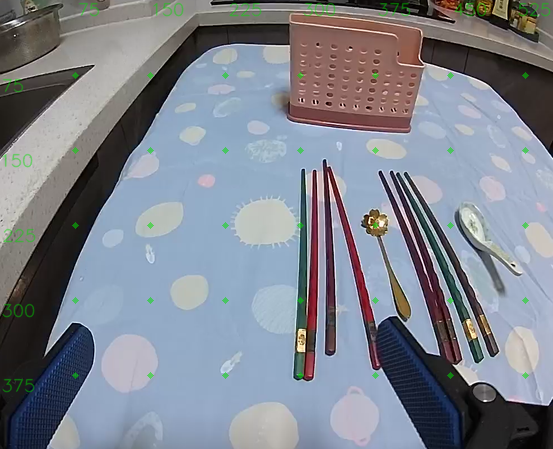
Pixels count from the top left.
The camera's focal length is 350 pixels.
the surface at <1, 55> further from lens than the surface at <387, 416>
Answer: yes
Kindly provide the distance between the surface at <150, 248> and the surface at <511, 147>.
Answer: 558 millimetres
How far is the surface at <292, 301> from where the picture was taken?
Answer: 279 millimetres
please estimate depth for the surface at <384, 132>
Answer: 462 millimetres
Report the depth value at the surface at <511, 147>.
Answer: 466 millimetres
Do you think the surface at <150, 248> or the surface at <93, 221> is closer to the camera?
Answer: the surface at <150, 248>
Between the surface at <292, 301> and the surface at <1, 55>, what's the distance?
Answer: 852 millimetres
